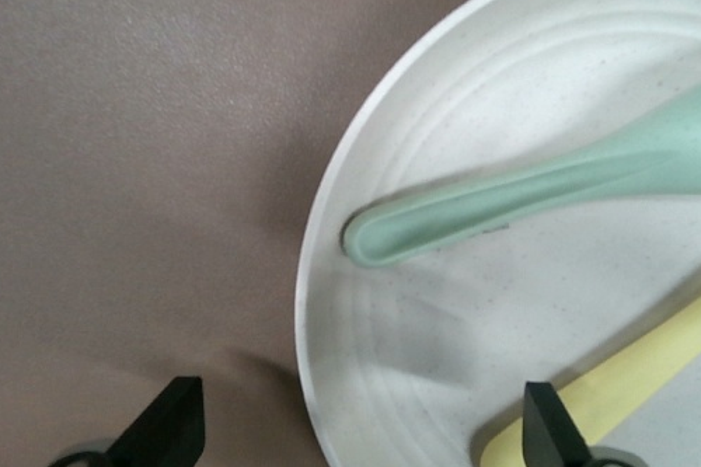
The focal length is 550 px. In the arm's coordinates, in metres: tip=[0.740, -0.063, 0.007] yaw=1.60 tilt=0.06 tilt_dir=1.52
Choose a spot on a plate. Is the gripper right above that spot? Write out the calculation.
Plate: at (419, 351)
Where the gripper would land: (364, 412)
Gap right in the image ≈ 0.017 m
Gap up in the image ≈ 0.016 m
Image right, in the arm's axes = (cos(yaw), sin(yaw)) = (cos(1.60), sin(1.60)) = (-0.029, 1.000)
Image up, in the arm's axes = (-sin(yaw), cos(yaw)) = (-1.000, -0.029)
Move = gap right × image right + gap up × image up = 0.017 × (-0.029, 1.000) + 0.016 × (-1.000, -0.029) = (-0.016, 0.017) m
New position = tip + move = (0.740, -0.063) + (-0.016, 0.017) = (0.724, -0.046) m
Distance to move = √((-0.016)² + 0.017²) = 0.023 m
Lined up (within 0.02 m)? 0.023 ≥ 0.02, so no
